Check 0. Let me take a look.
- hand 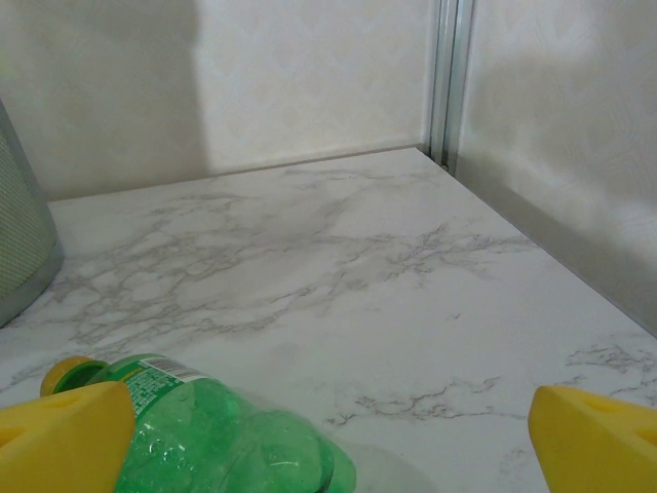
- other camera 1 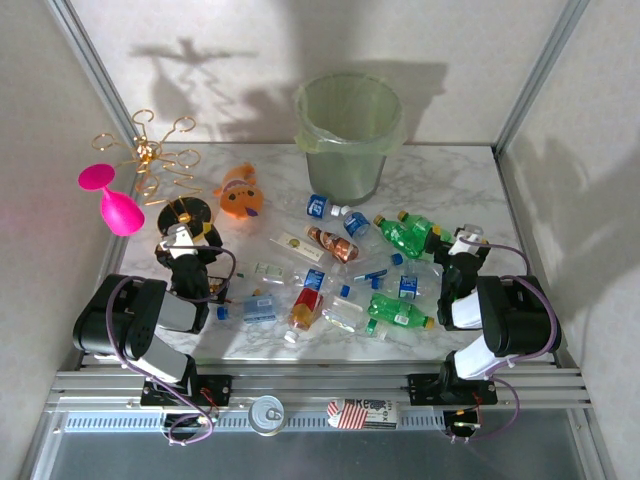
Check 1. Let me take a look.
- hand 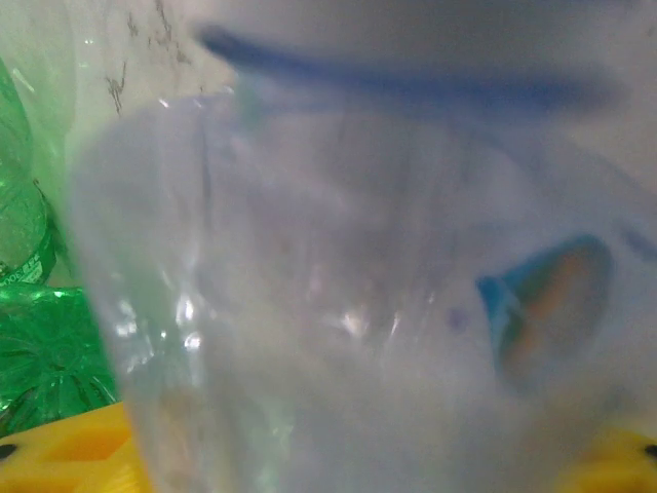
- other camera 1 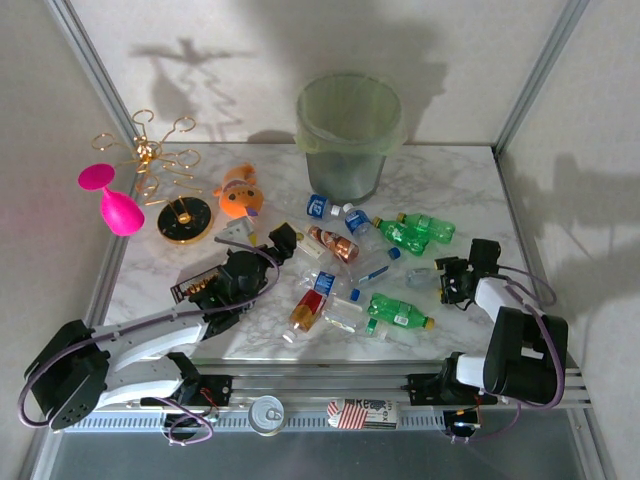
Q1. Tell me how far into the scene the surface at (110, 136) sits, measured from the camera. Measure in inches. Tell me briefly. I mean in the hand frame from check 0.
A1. It's roughly 17.0 inches from the lens.

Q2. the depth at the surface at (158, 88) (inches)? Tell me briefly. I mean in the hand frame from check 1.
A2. Roughly 3.7 inches.

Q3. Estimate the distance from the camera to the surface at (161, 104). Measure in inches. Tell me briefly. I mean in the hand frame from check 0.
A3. Close to 16.9 inches.

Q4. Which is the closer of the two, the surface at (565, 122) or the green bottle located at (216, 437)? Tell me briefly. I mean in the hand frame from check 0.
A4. The green bottle located at (216, 437), I think.

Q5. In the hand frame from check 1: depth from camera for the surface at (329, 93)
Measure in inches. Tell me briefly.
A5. Somewhere near 2.8 inches.

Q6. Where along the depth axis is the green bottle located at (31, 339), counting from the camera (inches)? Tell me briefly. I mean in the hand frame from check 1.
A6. Roughly 4.8 inches from the viewpoint.

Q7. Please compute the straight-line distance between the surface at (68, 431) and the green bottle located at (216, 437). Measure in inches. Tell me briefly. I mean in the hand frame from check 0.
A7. About 3.2 inches apart.

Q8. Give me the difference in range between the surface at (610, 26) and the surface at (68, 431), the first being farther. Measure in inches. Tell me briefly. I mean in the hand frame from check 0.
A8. Just about 8.4 inches.

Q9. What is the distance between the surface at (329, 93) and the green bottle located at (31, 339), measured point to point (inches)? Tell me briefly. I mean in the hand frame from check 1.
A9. Around 4.6 inches, point to point.

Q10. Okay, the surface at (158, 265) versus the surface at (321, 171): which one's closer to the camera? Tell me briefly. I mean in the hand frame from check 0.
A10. the surface at (158, 265)

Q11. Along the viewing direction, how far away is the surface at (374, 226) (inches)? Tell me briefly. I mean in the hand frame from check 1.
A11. It's roughly 3.0 inches from the lens.

